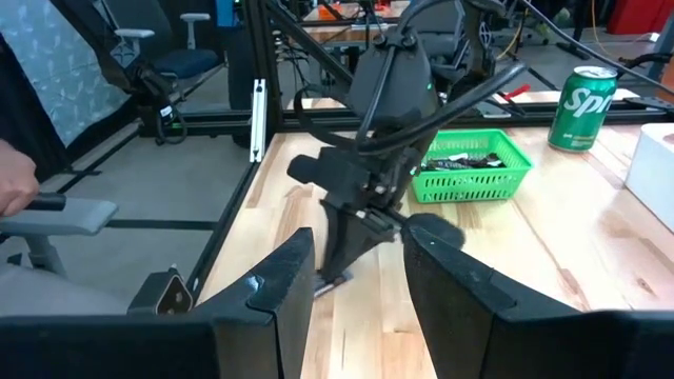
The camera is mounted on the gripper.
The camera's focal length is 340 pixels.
Input: In the real world, how long is the green can in meters? Use a full sentence.
Output: The maximum extent of the green can is roughly 0.127 m.
Input: Tell me the distance between the green basket near [469, 184] and the green can near [591, 85]. Use meters. Use a full sentence.
Output: Measured in 3D, the distance from the green basket near [469, 184] to the green can near [591, 85] is 0.247 m.
